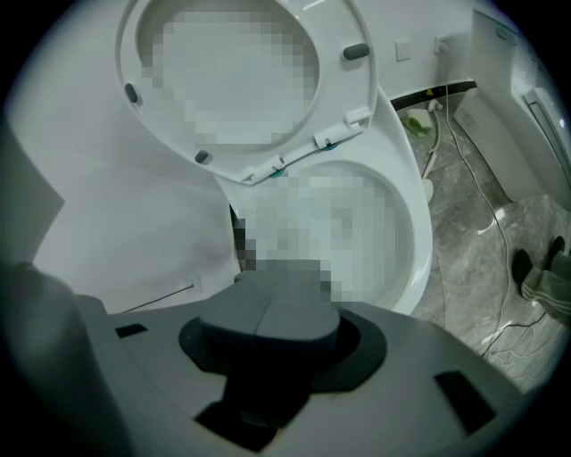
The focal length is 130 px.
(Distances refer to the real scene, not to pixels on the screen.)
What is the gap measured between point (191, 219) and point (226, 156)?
0.548 meters

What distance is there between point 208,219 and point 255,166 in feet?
1.938

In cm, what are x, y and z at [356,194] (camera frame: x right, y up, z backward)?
(18.0, 8.5, -31.4)

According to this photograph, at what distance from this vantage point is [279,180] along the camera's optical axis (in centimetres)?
32.5

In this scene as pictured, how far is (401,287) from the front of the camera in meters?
0.182

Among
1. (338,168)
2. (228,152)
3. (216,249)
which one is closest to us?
(228,152)

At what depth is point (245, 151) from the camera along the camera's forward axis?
25.0 centimetres

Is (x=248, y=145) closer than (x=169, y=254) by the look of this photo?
Yes

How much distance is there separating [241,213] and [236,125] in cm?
21.3

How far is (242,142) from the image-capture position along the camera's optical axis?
0.224 m

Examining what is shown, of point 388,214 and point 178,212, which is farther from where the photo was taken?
point 178,212

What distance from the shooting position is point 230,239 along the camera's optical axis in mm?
819

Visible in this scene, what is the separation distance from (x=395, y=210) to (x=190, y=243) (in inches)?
31.61

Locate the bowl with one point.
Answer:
(415,234)

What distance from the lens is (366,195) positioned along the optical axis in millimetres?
297

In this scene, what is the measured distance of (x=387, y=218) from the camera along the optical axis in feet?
0.879

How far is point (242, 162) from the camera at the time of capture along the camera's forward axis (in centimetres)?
27.7

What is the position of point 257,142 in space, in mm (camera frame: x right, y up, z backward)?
(-53, 161, -227)
